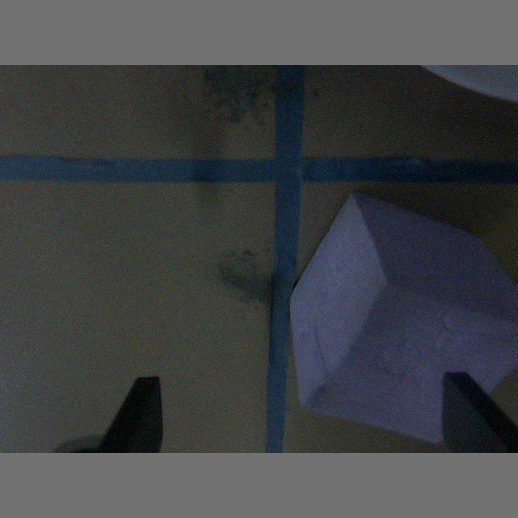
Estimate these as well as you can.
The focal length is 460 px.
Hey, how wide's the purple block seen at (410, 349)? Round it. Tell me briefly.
Maybe 9 centimetres.

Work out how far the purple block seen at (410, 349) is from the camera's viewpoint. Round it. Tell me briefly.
It's roughly 14 centimetres from the lens.

